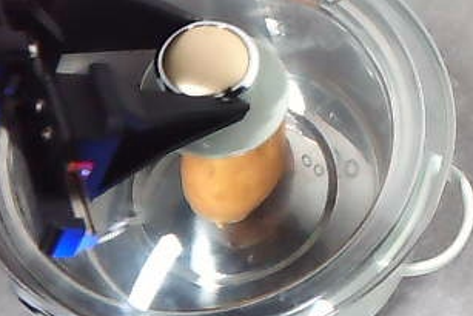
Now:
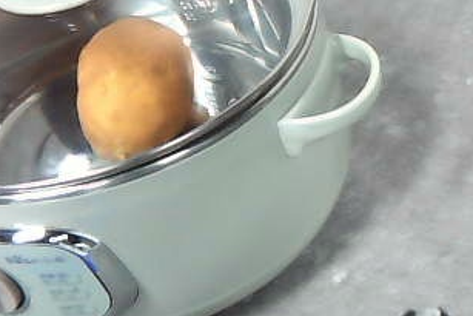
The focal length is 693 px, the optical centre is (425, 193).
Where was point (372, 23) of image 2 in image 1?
[450, 36]
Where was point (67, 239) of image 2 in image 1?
out of view
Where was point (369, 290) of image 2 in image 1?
out of view
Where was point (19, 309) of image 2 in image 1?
out of view
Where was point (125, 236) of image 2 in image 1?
out of view
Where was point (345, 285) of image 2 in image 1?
out of view
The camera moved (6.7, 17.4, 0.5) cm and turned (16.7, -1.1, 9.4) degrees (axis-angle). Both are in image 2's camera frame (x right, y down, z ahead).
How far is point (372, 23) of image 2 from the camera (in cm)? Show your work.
Same point in image 1: (450, 36)
Lens distortion: small
Without the rotation = (450, 36) rotated by (-16.7, 1.1, -9.4) degrees = (454, 237)
Parallax in y = 237 - 23 = 214 px
Pixels from centre = 237 - 193 = 44 px
Depth = (focal length · move down - pixels from centre · move ahead) / parallax = (693 · 17.4 - 44 · 0.5) / 214 = (12058.2 - 22) / 214 = 12036.2 / 214 = 56.2 cm
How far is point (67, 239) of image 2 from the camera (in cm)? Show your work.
Same point in image 1: out of view, so can't triangulate
Estimated depth ≈ 29.9 cm
